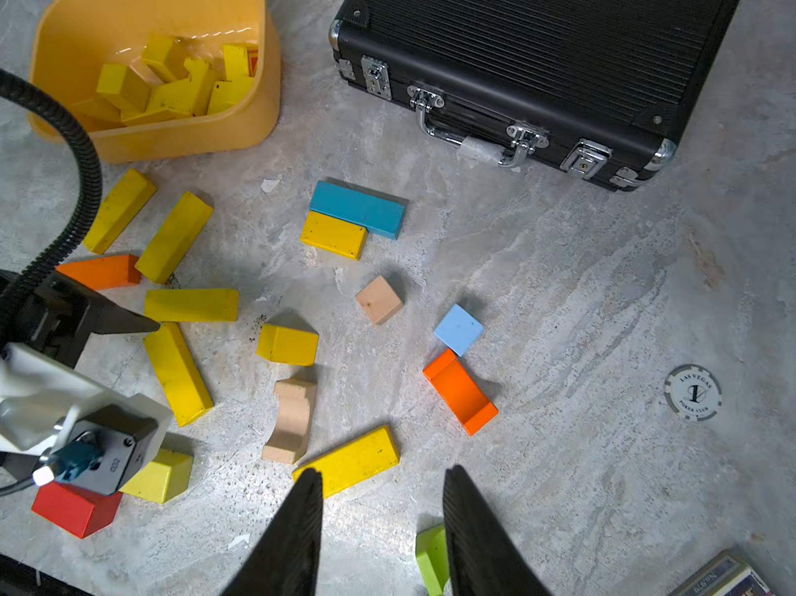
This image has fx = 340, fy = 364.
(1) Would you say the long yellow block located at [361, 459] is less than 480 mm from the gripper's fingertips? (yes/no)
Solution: yes
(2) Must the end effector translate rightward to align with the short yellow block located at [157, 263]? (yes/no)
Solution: no
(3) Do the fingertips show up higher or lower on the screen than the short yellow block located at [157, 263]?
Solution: lower
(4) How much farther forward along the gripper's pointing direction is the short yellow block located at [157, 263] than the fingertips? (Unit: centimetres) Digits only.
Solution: 25.0
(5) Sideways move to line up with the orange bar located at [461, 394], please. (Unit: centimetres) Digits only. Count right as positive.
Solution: +7.5
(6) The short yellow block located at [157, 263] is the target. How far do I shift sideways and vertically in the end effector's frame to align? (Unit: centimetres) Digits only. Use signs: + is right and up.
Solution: (-21.7, -3.8)
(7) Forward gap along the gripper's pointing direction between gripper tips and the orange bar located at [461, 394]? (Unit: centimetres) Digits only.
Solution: 16.1
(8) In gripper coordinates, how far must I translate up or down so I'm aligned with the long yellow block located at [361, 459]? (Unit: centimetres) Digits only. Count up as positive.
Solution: -15.8
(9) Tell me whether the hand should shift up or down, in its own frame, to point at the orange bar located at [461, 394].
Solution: down
